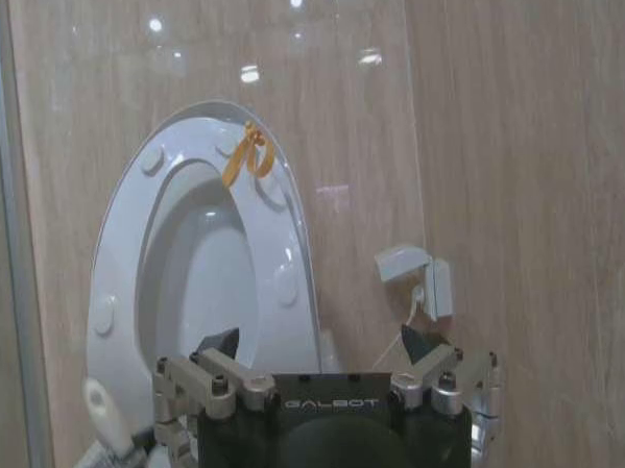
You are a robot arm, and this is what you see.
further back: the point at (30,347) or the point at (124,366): point at (30,347)
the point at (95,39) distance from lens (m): 0.910
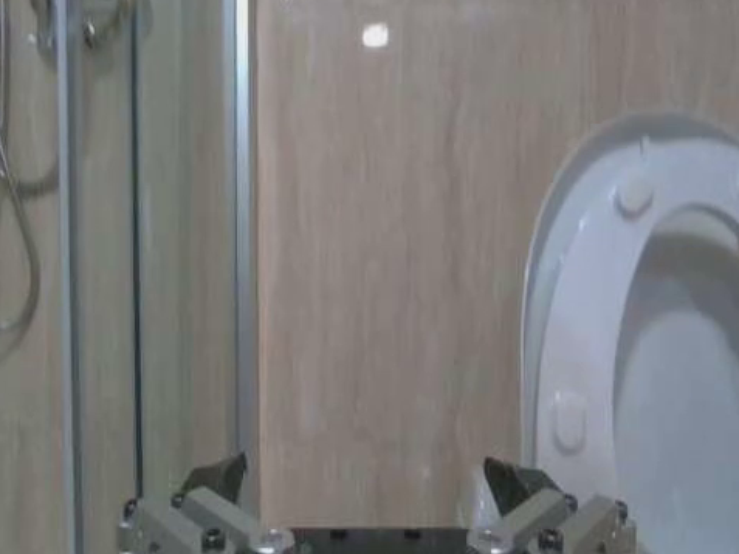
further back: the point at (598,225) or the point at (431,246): point at (431,246)
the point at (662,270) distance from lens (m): 0.604
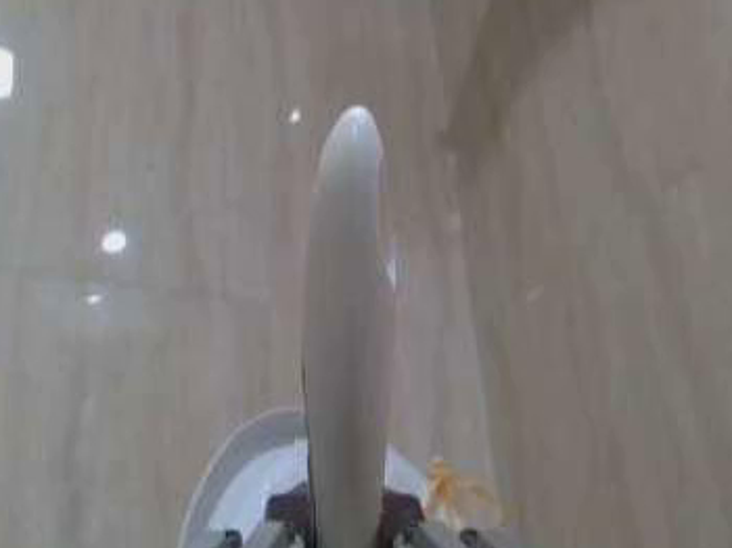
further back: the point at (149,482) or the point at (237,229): point at (237,229)
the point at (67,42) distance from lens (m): 0.993
